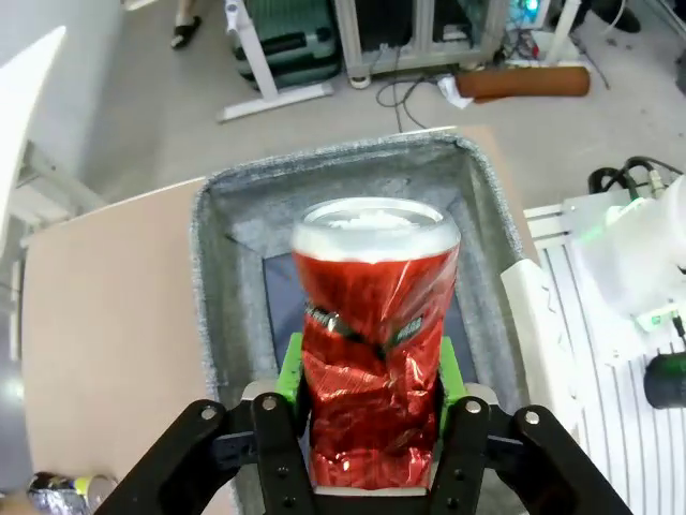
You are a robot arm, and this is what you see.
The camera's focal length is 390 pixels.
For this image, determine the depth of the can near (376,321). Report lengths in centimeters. 10cm
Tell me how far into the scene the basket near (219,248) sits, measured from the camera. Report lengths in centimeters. 30cm
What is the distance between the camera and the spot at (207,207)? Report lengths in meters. 0.28m
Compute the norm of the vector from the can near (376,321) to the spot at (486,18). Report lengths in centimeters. 146cm
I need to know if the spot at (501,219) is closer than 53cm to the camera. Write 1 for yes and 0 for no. 1
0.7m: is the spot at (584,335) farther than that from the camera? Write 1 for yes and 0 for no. 0
